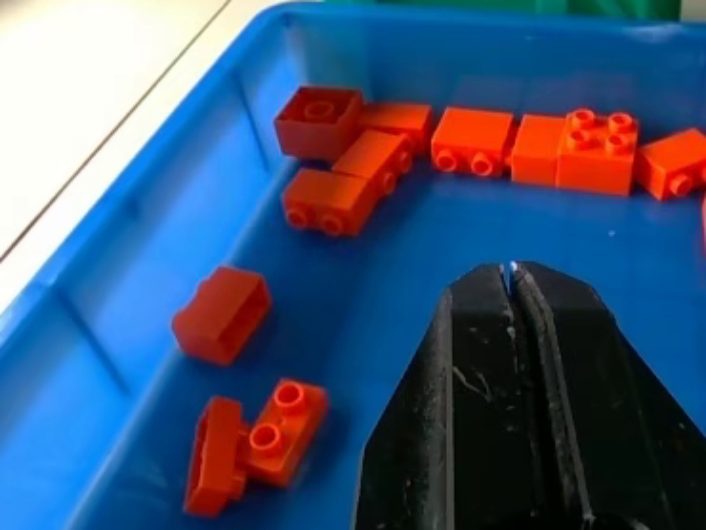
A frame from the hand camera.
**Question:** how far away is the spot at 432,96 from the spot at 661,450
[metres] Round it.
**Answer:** 0.27 meters.

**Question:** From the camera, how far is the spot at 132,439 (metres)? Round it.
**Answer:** 0.24 meters.

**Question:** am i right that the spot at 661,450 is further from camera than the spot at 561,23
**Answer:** No.

